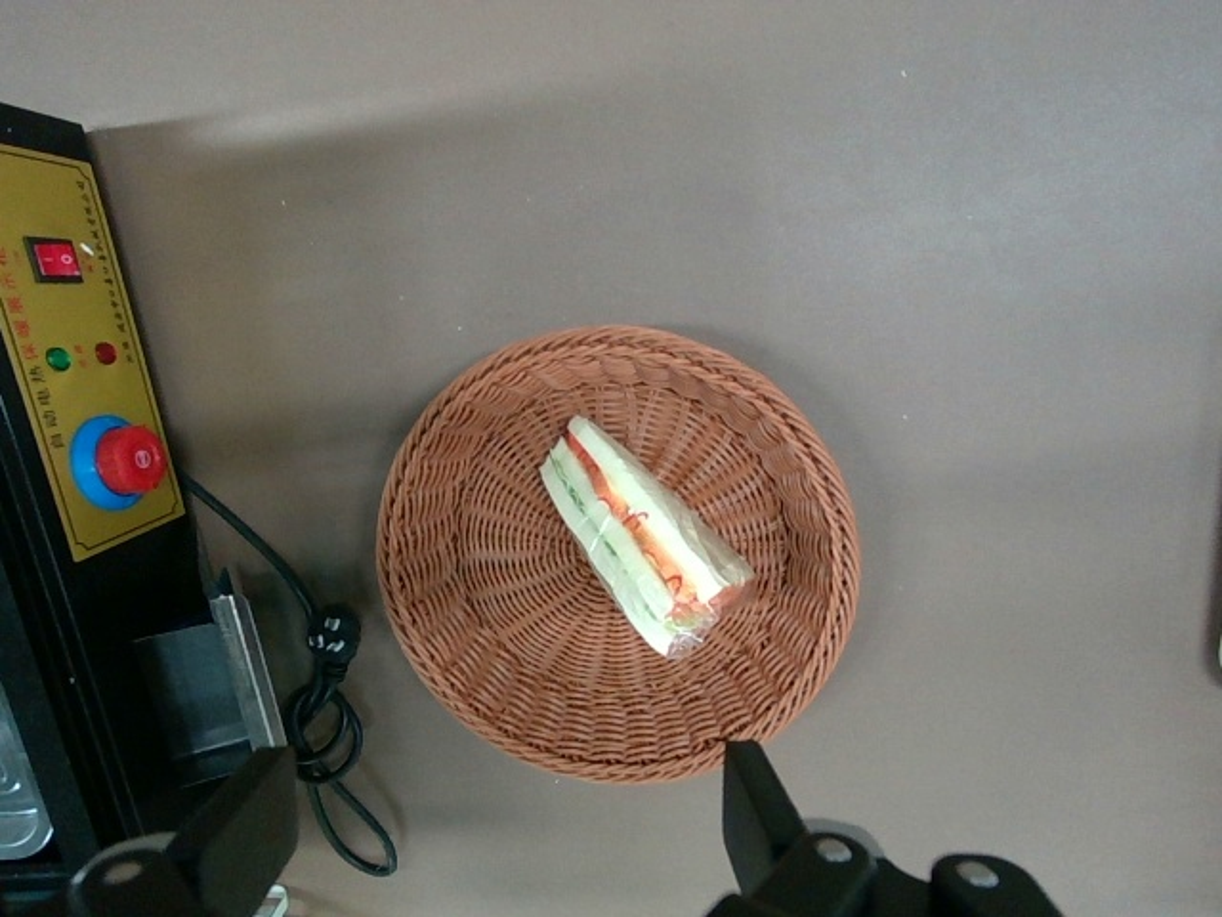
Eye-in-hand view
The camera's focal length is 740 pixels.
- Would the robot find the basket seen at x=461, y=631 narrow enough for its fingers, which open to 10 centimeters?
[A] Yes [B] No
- [B]
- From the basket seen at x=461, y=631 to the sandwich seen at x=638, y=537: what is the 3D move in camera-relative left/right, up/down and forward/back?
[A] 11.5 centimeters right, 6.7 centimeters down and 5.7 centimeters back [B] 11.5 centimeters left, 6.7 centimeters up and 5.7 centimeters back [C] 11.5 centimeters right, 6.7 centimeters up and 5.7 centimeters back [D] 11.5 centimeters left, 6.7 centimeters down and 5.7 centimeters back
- [C]
